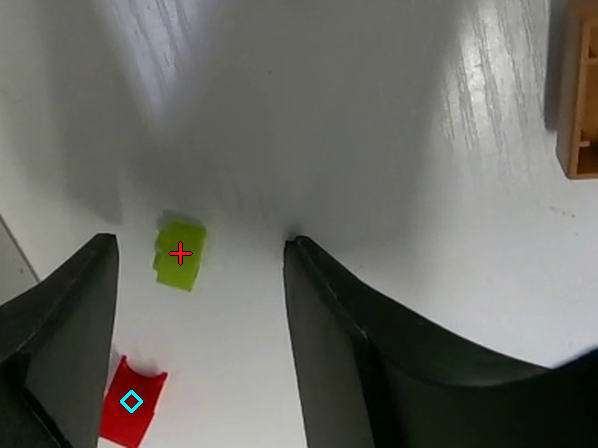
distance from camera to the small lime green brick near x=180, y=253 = 152 mm
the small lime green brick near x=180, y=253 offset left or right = 5 mm to the left
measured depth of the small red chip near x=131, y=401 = 186 mm
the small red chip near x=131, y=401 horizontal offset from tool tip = 22 mm to the left
